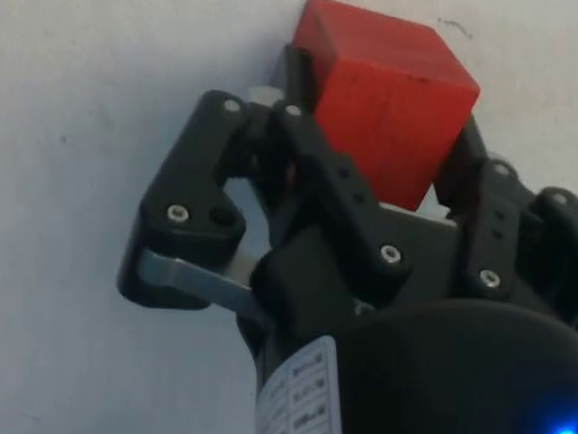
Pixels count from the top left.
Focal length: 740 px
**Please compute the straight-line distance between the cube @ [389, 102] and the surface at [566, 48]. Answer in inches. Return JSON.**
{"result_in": 4.1}

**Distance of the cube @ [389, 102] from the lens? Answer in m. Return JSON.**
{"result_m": 0.216}

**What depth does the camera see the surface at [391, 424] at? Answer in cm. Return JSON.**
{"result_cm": 10.5}

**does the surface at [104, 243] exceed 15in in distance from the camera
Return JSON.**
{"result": false}

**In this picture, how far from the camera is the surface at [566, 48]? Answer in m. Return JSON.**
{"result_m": 0.282}

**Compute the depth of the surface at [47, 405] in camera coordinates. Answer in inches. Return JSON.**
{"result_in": 13.7}

